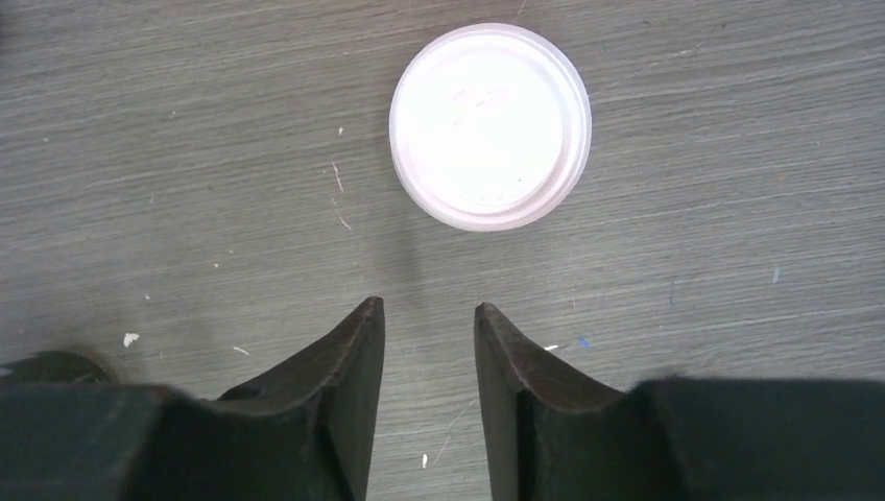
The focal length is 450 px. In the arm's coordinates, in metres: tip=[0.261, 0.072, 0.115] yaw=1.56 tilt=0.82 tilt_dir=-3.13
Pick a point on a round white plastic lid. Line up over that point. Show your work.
Round white plastic lid: pixel (489, 109)
Spot straight below the gripper: (436, 279)
Gap right in the image ≈ 0.026 m
Gap up in the image ≈ 0.082 m
Image right, in the arm's axes = (cos(yaw), sin(yaw)) = (cos(1.56), sin(1.56)) = (0.011, 1.000)
Image up, in the arm's axes = (-sin(yaw), cos(yaw)) = (-1.000, 0.011)
Move = gap right · image right + gap up · image up = 0.026 · (0.011, 1.000) + 0.082 · (-1.000, 0.011) = (-0.082, 0.027) m
New position = tip + move = (0.261, 0.072) + (-0.082, 0.027) = (0.179, 0.099) m
Distance to move = √((-0.082)² + 0.027²) = 0.086 m
Already lined up (within 0.02 m)? 0.086 ≥ 0.02, so no
